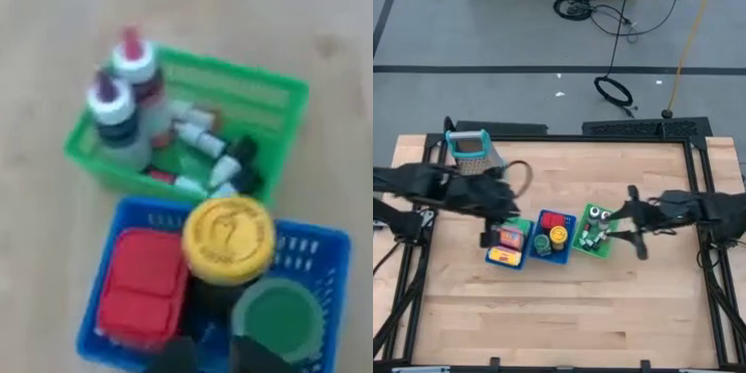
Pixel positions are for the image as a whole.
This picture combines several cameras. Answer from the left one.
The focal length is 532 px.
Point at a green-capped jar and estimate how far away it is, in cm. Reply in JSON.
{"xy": [282, 317], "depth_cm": 26.3}
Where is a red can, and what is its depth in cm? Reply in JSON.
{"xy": [140, 284], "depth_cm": 30.5}
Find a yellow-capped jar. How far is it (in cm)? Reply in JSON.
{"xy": [229, 239], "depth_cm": 27.9}
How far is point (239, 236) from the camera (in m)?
0.279
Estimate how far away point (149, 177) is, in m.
0.372
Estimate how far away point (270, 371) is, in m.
0.087
